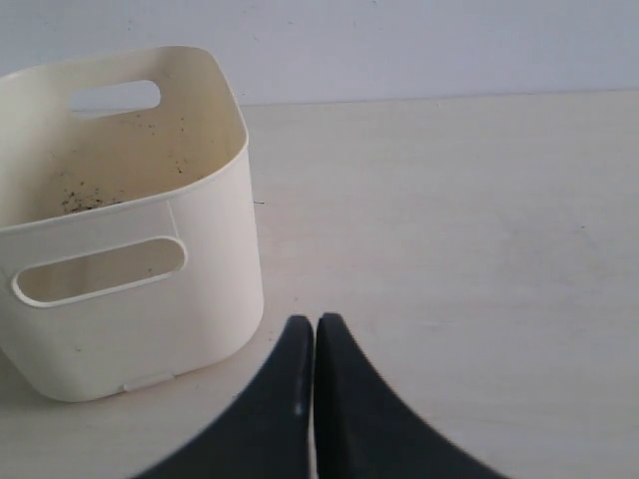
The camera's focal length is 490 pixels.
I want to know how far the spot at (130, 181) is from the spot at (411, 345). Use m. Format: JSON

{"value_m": 0.313}

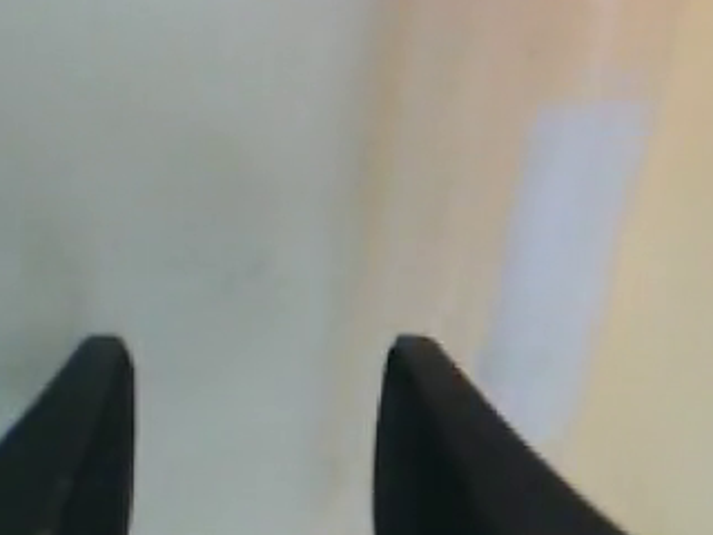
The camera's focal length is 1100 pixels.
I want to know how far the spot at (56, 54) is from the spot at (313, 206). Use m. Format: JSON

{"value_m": 0.037}

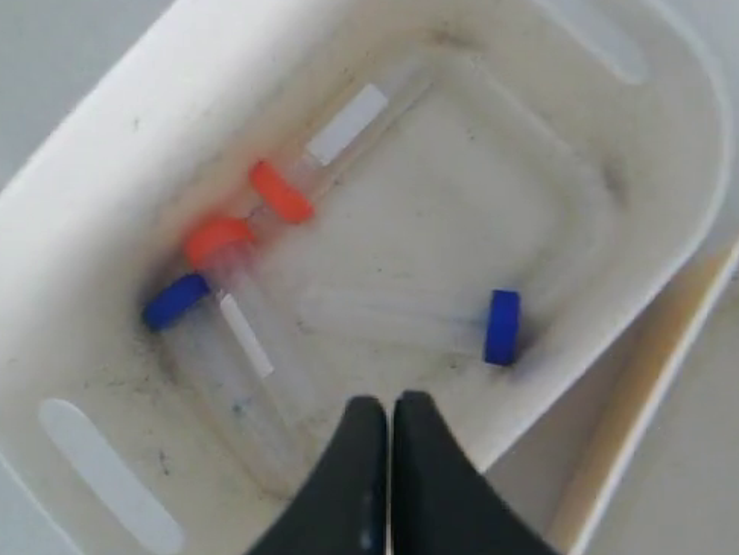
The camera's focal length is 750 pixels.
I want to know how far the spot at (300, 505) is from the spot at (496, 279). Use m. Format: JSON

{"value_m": 0.298}

